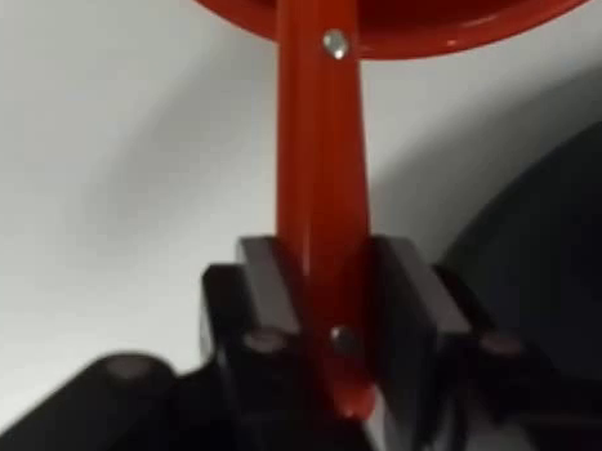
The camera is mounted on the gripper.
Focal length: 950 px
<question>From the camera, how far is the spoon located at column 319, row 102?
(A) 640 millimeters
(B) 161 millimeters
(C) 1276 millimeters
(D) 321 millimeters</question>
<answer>B</answer>
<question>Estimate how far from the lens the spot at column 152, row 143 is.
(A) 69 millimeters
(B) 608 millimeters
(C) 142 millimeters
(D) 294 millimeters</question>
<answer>D</answer>
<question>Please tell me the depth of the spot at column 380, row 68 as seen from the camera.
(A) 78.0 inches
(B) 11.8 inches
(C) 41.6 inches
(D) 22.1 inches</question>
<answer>B</answer>
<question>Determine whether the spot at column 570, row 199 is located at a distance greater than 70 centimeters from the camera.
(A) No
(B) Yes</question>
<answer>A</answer>
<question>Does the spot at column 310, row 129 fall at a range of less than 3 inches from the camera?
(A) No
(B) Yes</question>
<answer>A</answer>
